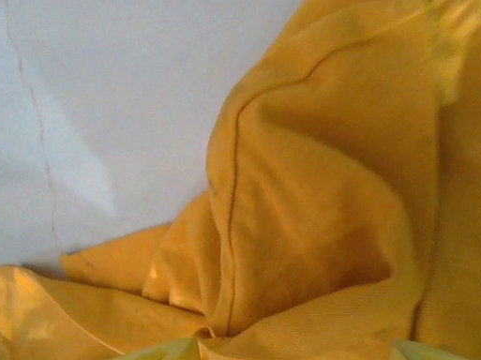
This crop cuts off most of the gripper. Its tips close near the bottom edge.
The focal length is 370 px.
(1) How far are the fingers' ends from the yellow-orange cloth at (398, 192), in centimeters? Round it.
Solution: 6 cm
